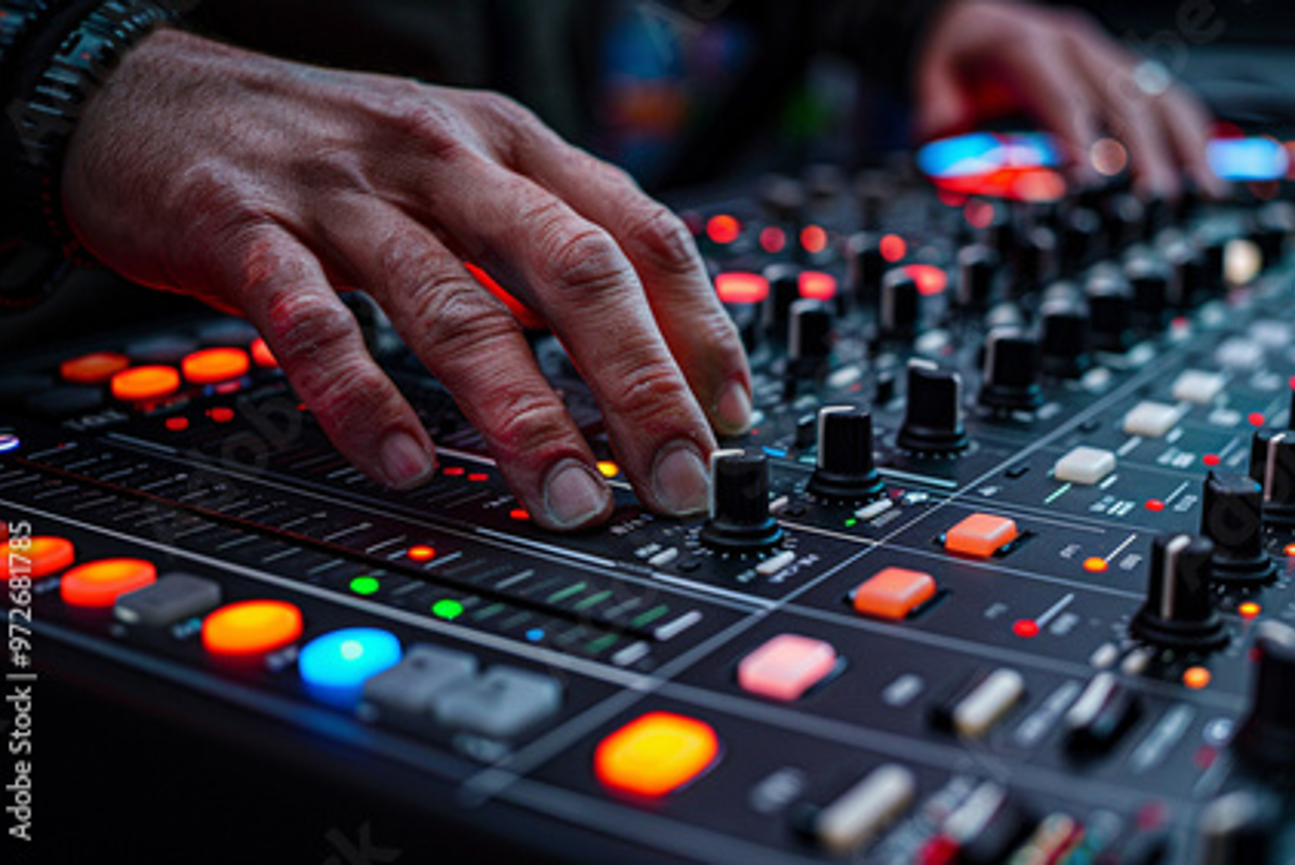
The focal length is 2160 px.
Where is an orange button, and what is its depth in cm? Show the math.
Pixel: (656, 755)
Opposite edges: (595, 771), (715, 740)
Span in pixels = sqrt((715 - 595)^2 + (771 - 740)^2) = 124 px
Physical span: about 1.4 cm
Depth = focal length * physical span / span in pixels = 2160 * 1.4 / 124 = 24.4 cm
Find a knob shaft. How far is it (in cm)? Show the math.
Pixel: (1290, 706)
Opposite edges: (1287, 626), (1290, 777)
Span in pixels = sqrt((1290 - 1287)^2 + (777 - 626)^2) = 151 px
Physical span: about 1.8 cm
Depth = focal length * physical span / span in pixels = 2160 * 1.8 / 151 = 25.7 cm
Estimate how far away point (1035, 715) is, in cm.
26.3
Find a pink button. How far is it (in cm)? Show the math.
Pixel: (785, 666)
Opposite edges: (739, 678), (838, 654)
Span in pixels = sqrt((838 - 739)^2 + (678 - 654)^2) = 102 px
Physical span: about 1.3 cm
Depth = focal length * physical span / span in pixels = 2160 * 1.3 / 102 = 27.5 cm
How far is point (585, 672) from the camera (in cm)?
27.3
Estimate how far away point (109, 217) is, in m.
0.395
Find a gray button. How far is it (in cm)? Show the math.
Pixel: (499, 703)
Opposite edges: (435, 715), (561, 694)
Span in pixels = sqrt((561 - 435)^2 + (715 - 694)^2) = 128 px
Physical span: about 1.5 cm
Depth = focal length * physical span / span in pixels = 2160 * 1.5 / 128 = 25.3 cm
